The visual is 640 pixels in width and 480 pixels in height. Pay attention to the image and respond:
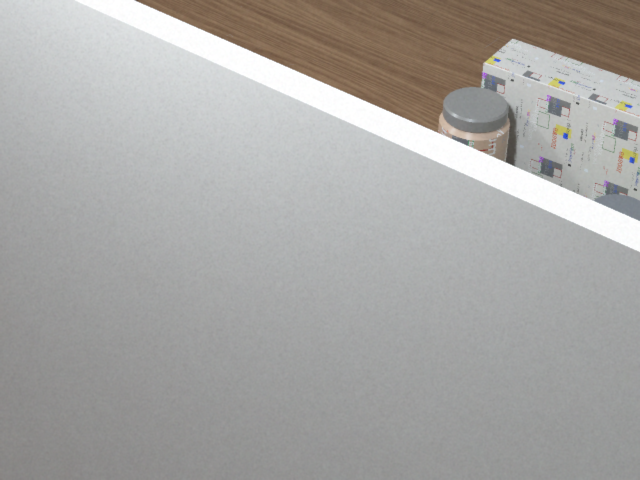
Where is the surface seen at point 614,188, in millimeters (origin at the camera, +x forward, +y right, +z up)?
(1759, 279, 49)

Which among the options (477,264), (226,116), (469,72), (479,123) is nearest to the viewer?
(477,264)

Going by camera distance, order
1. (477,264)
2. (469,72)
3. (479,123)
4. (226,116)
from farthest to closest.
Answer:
(469,72)
(479,123)
(226,116)
(477,264)

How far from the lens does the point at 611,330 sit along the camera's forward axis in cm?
85.1

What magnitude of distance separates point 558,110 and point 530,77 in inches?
1.61

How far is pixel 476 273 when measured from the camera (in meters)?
0.889

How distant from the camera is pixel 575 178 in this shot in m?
1.779

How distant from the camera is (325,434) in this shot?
1.021 metres

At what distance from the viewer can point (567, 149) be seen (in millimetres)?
1768

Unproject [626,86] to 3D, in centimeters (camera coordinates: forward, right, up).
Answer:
(174.6, 28.9, 14.4)

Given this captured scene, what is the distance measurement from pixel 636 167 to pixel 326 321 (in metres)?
0.819

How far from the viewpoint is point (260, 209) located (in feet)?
3.175

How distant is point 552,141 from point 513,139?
4.3cm

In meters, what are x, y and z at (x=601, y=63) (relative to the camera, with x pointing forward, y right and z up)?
(2.074, 0.315, 0.197)

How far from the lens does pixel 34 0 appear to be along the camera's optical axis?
100.6 centimetres

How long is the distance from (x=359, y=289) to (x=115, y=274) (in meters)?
0.189

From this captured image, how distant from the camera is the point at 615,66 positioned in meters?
2.070

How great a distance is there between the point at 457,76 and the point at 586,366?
1.194 metres

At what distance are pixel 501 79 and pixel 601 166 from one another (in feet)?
0.414

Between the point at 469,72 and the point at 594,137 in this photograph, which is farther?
the point at 469,72

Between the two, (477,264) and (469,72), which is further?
(469,72)

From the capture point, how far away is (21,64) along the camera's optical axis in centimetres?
104.0
